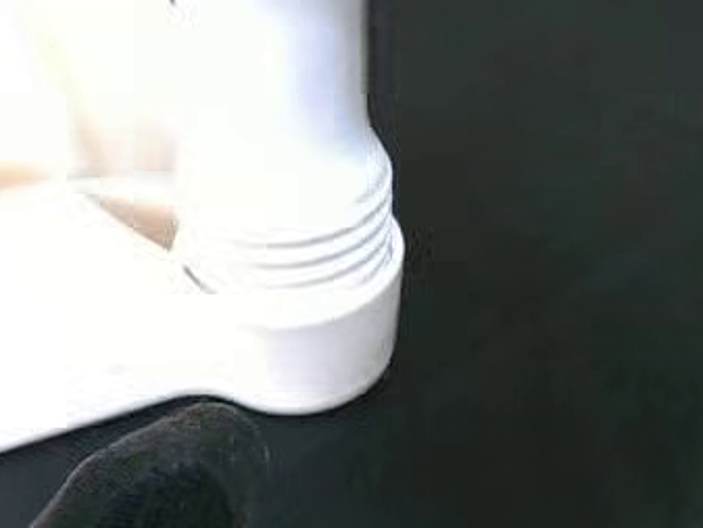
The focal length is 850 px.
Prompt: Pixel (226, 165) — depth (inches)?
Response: Around 7.2 inches.

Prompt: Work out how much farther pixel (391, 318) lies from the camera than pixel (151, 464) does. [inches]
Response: Around 5.2 inches.

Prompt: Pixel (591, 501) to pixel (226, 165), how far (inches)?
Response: Around 4.7 inches.

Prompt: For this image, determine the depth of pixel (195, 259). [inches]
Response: Around 7.7 inches.

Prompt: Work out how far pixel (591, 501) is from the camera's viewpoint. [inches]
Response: Around 8.1 inches.

